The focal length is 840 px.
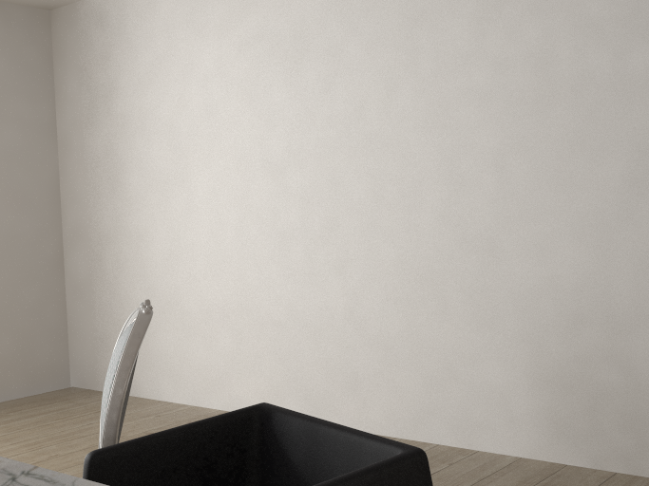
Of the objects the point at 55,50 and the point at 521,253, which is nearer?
the point at 521,253

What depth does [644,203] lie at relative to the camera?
301cm

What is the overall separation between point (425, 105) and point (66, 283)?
2856 mm

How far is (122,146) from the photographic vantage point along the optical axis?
494cm

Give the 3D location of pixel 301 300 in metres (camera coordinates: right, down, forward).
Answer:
(-0.11, 0.28, 4.10)

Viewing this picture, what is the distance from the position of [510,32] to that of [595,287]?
1051 millimetres

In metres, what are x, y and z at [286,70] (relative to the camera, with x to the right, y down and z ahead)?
(-0.18, -0.84, 4.08)

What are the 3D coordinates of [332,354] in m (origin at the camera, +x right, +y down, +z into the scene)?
(0.04, 0.53, 3.99)

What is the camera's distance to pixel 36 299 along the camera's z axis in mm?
5227

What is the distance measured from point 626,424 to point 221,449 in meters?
1.84

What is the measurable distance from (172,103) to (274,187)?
0.89 m

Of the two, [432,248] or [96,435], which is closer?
[432,248]

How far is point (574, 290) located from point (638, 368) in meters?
0.37

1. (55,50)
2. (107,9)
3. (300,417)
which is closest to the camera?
(300,417)

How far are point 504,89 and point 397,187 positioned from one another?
0.65m

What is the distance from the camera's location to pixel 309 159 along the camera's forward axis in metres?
4.02

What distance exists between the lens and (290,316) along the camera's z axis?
415 centimetres

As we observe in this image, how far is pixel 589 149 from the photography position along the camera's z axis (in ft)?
10.3

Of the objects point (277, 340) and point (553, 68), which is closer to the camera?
point (553, 68)

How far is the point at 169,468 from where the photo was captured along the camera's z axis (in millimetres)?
1784

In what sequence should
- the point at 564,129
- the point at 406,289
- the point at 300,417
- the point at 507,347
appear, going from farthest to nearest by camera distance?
the point at 406,289, the point at 507,347, the point at 564,129, the point at 300,417

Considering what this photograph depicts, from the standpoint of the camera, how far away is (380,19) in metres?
3.71

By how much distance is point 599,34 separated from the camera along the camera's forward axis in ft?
10.1
